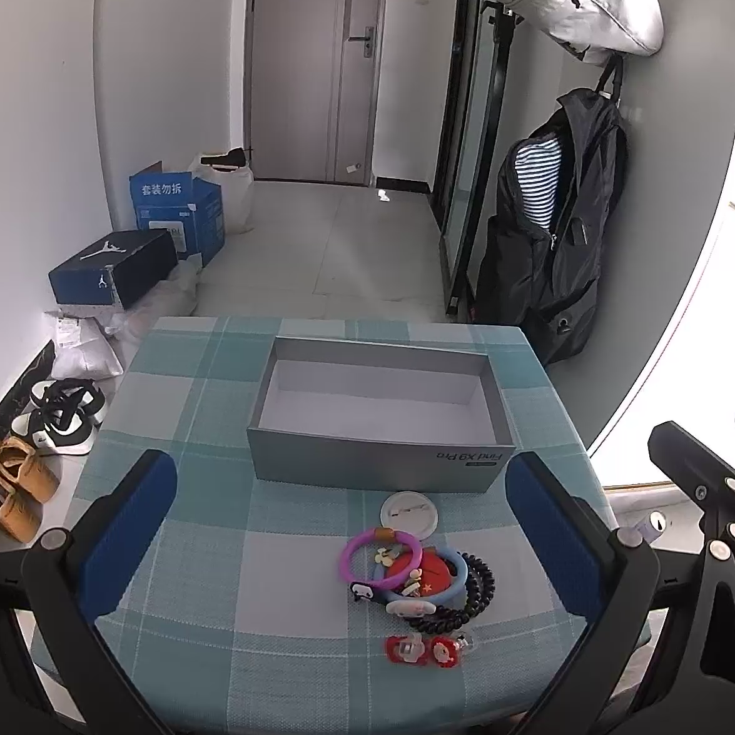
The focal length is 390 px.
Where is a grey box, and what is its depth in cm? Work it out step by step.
Position in the image: (348, 414)
Edge pixels: (377, 489), (388, 344)
Size in pixels = √((388 − 377)² + (489 − 344)²) = 145 px
Actual size ≈ 11.5 cm
Distance from the camera = focal length × actual size / size in pixels = 390 × 11.5 / 145 = 30.9 cm
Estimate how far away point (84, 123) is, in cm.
84.9
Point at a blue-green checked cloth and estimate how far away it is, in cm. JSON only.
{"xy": [237, 628], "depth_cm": 18.7}
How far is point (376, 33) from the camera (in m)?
1.729
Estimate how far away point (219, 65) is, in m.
1.697
